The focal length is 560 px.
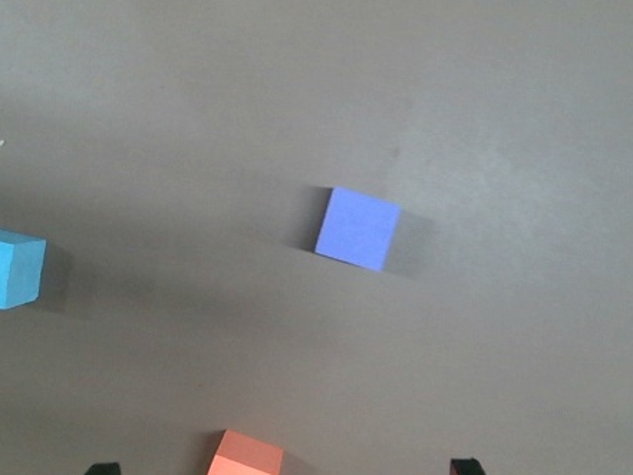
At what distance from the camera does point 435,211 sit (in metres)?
0.538

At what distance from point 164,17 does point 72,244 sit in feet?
0.770

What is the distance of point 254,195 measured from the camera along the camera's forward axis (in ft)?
1.774

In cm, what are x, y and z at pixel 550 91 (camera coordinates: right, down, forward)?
(22.1, -13.8, 52.7)

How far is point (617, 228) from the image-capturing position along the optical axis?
0.534m

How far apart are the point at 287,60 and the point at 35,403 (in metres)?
0.427

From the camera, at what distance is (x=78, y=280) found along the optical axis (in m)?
0.551

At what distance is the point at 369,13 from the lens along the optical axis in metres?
0.527

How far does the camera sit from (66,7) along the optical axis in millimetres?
533

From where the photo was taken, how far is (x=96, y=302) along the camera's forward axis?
21.75 inches

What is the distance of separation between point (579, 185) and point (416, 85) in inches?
7.22

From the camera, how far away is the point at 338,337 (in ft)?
1.799

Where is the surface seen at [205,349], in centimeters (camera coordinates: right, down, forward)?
(-11.1, 11.2, 55.2)

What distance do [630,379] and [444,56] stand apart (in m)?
0.369

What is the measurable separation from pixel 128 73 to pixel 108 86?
0.023 m

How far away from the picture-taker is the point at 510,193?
0.535m

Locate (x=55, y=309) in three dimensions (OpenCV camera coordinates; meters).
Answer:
(-0.262, 0.072, 0.554)

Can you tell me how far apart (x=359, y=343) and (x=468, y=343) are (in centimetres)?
10.9
